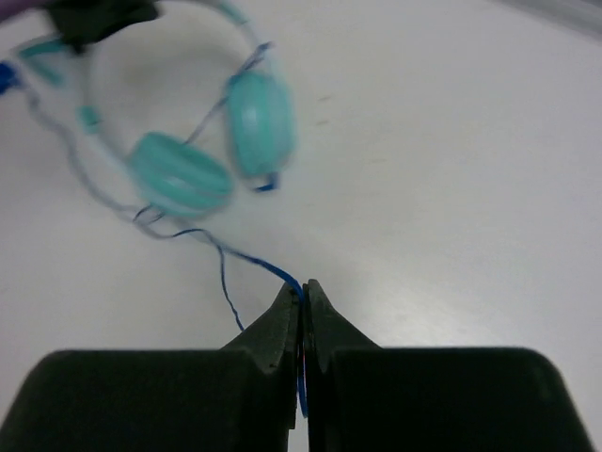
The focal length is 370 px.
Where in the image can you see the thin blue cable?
(280, 274)

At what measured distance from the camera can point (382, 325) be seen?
34.5 cm

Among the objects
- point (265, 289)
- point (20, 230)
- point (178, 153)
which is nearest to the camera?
point (178, 153)

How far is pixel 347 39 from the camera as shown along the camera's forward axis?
1.316 ft

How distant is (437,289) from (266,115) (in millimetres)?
222

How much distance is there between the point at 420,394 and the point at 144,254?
38.7 centimetres

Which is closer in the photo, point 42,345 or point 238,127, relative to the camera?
point 238,127

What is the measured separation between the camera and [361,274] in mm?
355

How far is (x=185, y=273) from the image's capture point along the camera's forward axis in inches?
14.55

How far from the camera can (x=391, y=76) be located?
0.389 m

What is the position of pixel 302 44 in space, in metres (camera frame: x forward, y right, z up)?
(0.404, -0.004, 0.202)

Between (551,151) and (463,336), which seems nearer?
(463,336)

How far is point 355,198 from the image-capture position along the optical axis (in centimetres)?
36.9

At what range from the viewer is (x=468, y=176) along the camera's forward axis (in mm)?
363

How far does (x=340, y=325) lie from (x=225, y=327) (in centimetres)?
28.5

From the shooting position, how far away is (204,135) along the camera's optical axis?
1.295ft

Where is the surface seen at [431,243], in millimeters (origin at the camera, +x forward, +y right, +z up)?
(354, 120, -14)

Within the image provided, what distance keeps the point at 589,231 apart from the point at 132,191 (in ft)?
1.493
